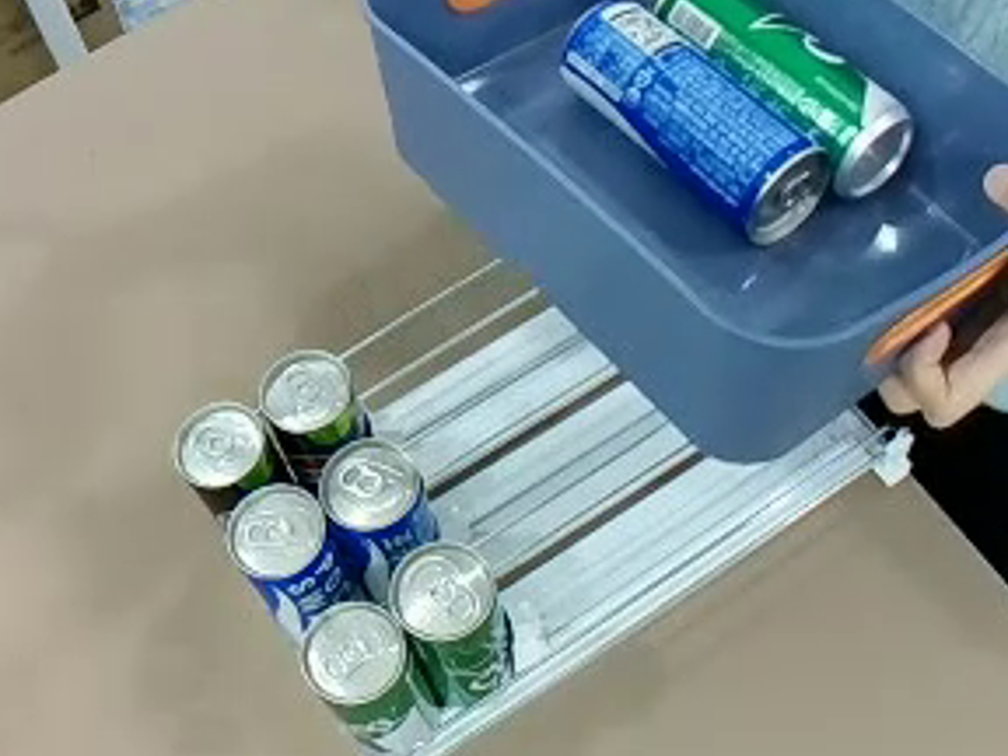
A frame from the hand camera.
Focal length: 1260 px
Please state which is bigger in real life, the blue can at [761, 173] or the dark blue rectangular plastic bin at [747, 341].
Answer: The dark blue rectangular plastic bin
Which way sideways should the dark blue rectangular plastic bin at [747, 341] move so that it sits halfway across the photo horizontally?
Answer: Left
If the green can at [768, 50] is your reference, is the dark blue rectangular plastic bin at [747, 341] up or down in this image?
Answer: Down
